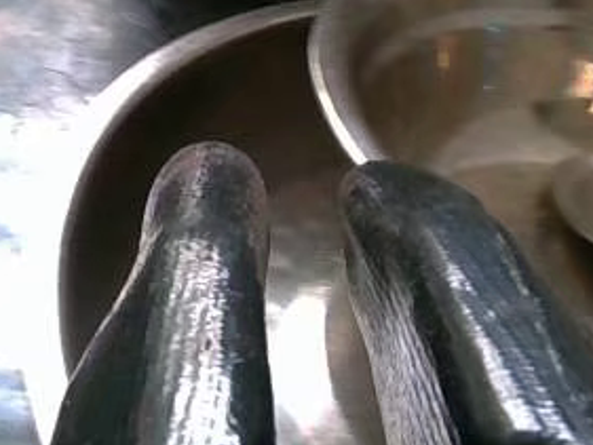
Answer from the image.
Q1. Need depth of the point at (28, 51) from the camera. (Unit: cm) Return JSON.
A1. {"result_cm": 23.7}

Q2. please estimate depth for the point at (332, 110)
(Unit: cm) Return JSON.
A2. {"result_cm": 14.5}

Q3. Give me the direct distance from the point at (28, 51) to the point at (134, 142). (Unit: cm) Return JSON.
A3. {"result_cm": 7.9}

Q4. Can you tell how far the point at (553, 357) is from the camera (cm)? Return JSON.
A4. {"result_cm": 6.5}

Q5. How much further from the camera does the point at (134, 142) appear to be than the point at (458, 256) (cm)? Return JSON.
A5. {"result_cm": 10.4}

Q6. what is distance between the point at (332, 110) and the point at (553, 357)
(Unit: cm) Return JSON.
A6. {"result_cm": 8.6}

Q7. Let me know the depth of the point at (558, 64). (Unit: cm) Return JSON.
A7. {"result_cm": 21.8}

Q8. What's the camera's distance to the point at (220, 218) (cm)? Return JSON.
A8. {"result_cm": 8.1}

